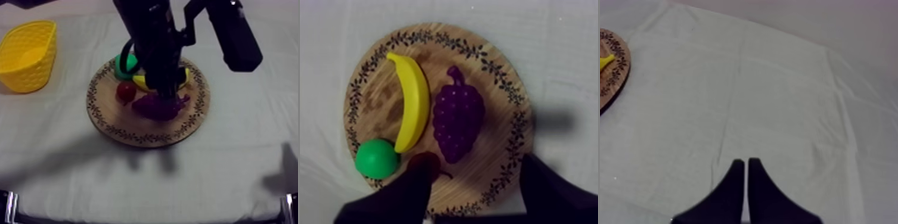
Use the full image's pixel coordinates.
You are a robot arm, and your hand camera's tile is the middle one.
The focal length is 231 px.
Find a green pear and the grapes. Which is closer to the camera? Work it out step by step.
Green pear: at (377, 158), depth ≈ 32.5 cm
Grapes: at (457, 122), depth ≈ 29.2 cm
Depths: 29.2 < 32.5
Answer: grapes
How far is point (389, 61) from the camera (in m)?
0.348
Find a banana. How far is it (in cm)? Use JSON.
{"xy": [413, 101], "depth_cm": 31.8}
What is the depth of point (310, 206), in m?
0.462
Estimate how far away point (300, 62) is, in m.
0.403
